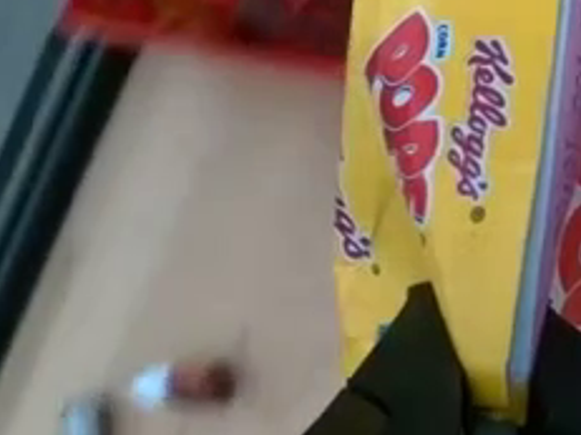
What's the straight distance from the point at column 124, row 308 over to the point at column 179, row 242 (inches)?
approx. 1.6 in
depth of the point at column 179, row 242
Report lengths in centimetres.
approx. 37.9 cm
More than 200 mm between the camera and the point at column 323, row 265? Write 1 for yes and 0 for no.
1
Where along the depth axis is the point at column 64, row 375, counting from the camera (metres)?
approx. 0.405 m
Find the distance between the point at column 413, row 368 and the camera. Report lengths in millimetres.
approx. 80 mm
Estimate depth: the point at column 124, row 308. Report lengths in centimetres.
approx. 39.0 cm
